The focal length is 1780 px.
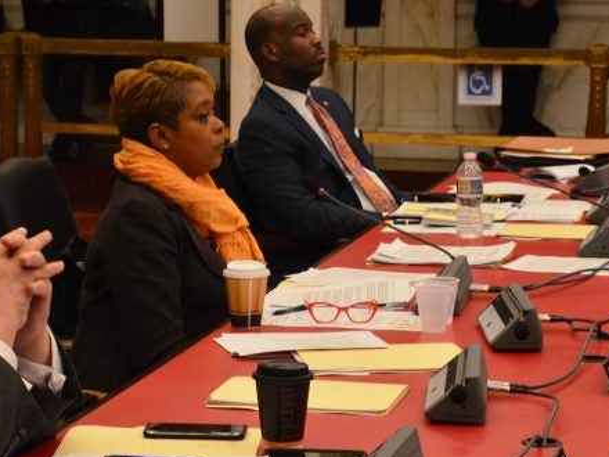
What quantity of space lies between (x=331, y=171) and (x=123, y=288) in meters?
2.05

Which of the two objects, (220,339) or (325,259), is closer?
(220,339)

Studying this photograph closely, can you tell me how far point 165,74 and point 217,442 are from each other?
6.13 feet

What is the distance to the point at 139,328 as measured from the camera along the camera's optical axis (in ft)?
13.6

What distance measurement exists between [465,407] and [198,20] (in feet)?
29.1

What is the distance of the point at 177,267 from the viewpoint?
169 inches

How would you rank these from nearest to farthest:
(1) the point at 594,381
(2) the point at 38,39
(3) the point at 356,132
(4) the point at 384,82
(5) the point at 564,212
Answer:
1. (1) the point at 594,381
2. (5) the point at 564,212
3. (3) the point at 356,132
4. (2) the point at 38,39
5. (4) the point at 384,82

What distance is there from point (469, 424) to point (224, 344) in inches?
29.1

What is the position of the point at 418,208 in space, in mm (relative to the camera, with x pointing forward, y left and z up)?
(5687, -363, 64)

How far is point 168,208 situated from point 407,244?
89 centimetres

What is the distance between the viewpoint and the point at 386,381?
334cm

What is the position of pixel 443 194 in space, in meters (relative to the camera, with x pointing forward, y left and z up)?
(5.91, -0.46, 0.11)

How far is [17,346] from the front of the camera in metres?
2.99

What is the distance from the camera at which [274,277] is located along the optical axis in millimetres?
5517

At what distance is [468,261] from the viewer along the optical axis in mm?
4576

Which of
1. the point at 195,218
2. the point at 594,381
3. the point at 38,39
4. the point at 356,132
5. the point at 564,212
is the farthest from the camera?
the point at 38,39

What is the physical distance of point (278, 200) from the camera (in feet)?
19.0

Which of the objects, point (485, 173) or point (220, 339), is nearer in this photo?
point (220, 339)

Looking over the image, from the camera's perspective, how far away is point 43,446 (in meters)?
2.88

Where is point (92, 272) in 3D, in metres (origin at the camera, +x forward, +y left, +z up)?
(4.27, 0.51, -0.11)

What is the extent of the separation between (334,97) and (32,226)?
208 centimetres

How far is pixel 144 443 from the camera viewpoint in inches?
113

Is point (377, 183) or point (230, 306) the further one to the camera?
point (377, 183)
